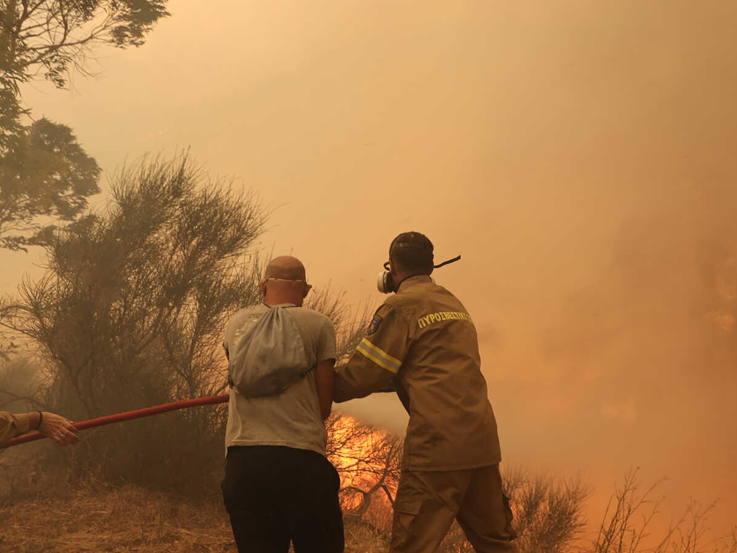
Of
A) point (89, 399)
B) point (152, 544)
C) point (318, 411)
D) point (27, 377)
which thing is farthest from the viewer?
point (27, 377)

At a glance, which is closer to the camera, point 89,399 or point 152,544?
point 152,544

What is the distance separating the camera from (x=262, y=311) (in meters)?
3.17

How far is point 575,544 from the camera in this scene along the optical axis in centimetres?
1039

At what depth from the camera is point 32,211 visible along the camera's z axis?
35.0 ft

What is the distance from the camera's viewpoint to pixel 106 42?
1067cm

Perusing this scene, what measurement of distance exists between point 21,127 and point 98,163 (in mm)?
4070

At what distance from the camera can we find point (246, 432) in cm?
296

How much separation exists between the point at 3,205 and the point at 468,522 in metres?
9.89

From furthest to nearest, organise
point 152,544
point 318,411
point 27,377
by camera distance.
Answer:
point 27,377
point 152,544
point 318,411

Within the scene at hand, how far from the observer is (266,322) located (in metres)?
3.06

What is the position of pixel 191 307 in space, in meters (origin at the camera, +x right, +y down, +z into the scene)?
(-2.10, 0.39, 8.03)

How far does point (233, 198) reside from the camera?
27.2ft

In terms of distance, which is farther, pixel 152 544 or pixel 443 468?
pixel 152 544

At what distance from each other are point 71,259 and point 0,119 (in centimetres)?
262

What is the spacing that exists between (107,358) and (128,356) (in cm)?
26

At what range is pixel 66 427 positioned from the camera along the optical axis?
3279 mm

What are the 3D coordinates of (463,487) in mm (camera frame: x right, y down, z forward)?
(450, 1023, 3274)

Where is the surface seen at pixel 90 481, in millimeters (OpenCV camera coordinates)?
(-2972, 2193, 7037)

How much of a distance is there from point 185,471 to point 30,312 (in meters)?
2.77

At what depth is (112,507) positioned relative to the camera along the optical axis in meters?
6.45

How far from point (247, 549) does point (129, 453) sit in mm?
4697

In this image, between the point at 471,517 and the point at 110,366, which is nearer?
the point at 471,517
